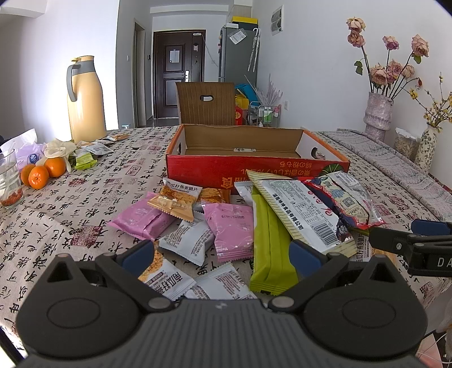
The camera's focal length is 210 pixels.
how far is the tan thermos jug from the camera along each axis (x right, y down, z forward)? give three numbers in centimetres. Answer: [-45.2, -30.2, 54.2]
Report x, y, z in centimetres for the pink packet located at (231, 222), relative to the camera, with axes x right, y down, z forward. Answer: [1.1, 3.9, 24.6]
